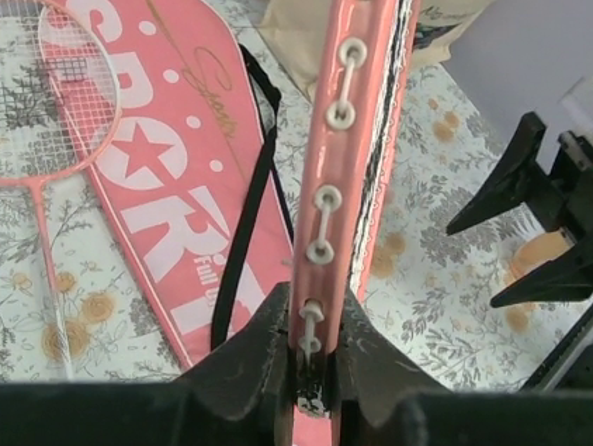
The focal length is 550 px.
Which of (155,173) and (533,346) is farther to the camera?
(533,346)

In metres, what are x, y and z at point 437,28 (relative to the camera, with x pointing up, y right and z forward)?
(0.261, 0.190, 0.728)

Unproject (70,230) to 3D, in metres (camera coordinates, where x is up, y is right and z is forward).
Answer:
(-0.007, -0.224, 0.552)

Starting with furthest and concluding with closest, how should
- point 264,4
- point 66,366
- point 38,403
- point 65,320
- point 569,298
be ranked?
point 264,4 → point 65,320 → point 66,366 → point 569,298 → point 38,403

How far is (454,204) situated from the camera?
0.787m

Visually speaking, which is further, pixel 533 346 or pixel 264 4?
pixel 264 4

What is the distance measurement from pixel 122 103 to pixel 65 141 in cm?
7.7

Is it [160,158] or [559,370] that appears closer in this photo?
[160,158]

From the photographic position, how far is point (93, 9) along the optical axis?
2.165 ft

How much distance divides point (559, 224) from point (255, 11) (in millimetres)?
550

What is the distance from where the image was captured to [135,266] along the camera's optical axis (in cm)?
54.9

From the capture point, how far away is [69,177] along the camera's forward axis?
57.6 cm

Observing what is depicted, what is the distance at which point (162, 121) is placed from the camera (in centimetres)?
63.9

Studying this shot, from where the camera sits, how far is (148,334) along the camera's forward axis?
53.5cm

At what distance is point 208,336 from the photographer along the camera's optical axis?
0.545m

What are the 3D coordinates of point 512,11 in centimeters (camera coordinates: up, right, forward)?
(33.5, 34.3, 85.3)

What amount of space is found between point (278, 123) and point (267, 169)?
0.090m

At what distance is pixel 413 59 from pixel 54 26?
0.536 metres

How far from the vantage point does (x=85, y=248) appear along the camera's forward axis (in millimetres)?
549

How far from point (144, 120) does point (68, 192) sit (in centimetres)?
12.0

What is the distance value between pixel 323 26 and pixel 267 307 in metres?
0.650

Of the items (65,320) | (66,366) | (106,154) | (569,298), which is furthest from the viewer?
(106,154)

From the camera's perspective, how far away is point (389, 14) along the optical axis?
3.66 inches
